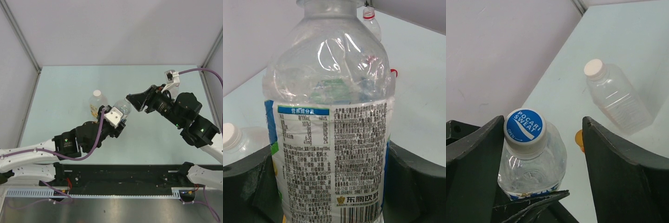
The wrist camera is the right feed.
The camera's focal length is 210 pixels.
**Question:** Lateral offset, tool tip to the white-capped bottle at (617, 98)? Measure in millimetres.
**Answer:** 145 mm right

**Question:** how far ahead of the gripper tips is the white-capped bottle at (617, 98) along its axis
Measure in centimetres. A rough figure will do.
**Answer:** 17 cm

